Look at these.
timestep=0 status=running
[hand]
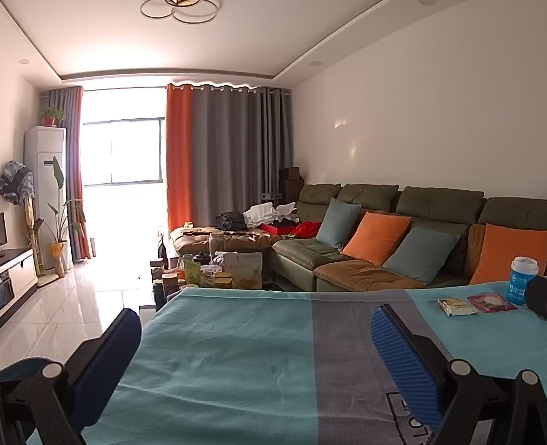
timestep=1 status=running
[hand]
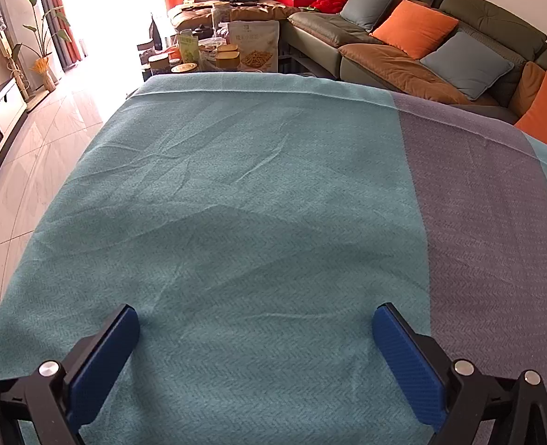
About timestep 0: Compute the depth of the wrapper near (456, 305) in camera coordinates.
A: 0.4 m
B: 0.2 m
A
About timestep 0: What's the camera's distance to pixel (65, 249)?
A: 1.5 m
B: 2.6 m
B
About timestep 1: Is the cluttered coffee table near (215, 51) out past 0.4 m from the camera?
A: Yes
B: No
A
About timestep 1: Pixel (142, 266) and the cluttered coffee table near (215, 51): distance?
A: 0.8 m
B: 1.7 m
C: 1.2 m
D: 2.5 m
A
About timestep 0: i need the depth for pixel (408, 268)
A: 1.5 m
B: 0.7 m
A
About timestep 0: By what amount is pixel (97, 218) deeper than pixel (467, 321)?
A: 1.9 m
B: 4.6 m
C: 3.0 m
C
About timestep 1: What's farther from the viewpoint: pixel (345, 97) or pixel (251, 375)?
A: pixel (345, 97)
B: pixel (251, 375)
A
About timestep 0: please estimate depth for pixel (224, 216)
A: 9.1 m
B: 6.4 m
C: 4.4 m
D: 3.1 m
D
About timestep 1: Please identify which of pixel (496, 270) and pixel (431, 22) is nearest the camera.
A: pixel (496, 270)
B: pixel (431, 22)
A
